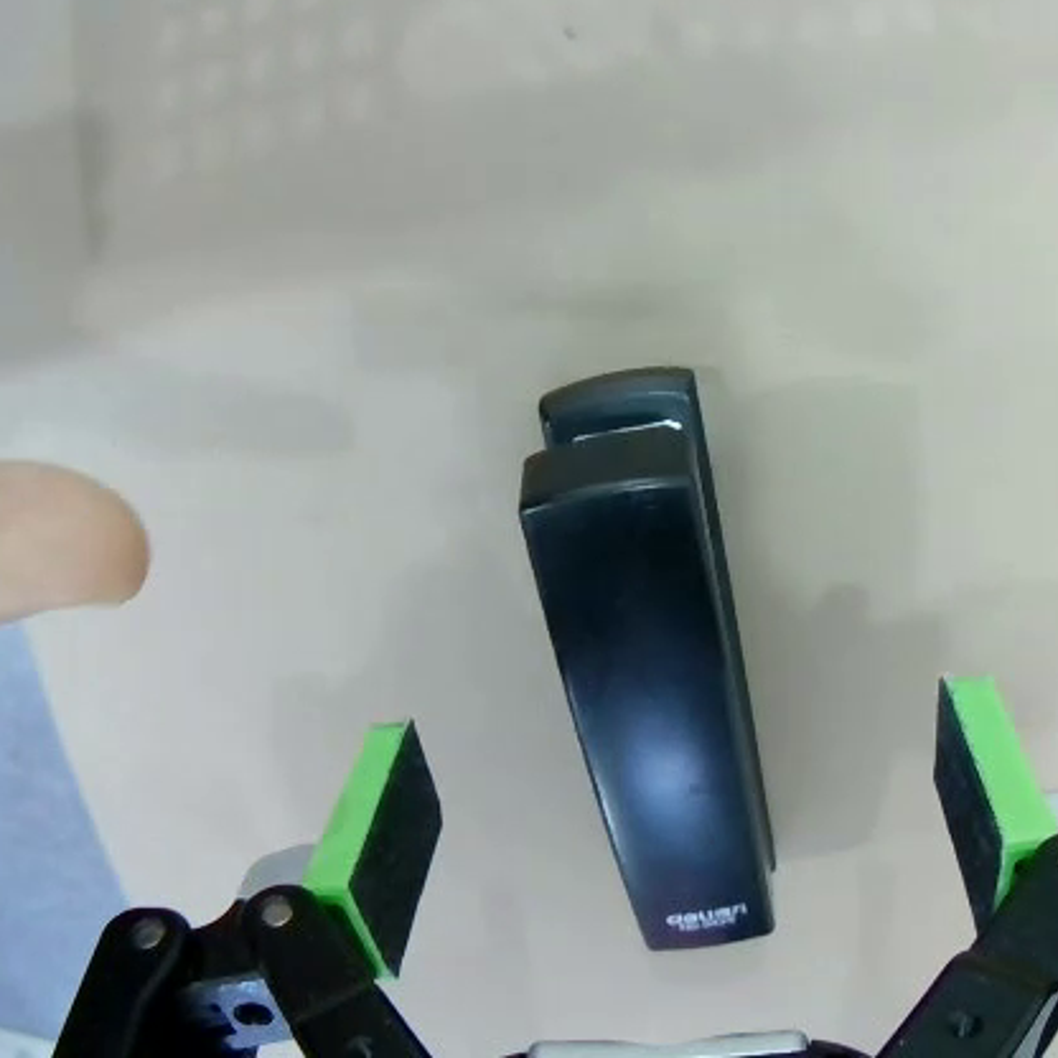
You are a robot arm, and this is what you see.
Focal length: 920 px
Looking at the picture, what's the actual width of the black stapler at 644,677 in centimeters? 2.9
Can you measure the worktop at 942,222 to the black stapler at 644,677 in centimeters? 11.3
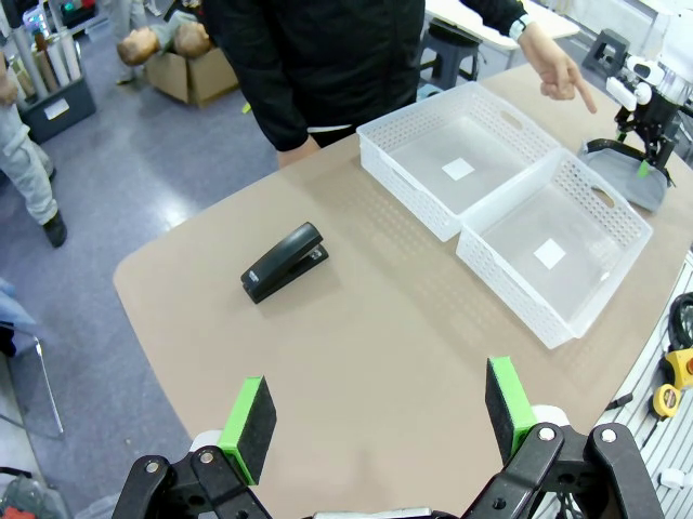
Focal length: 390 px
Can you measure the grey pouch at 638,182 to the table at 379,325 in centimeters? 60.0
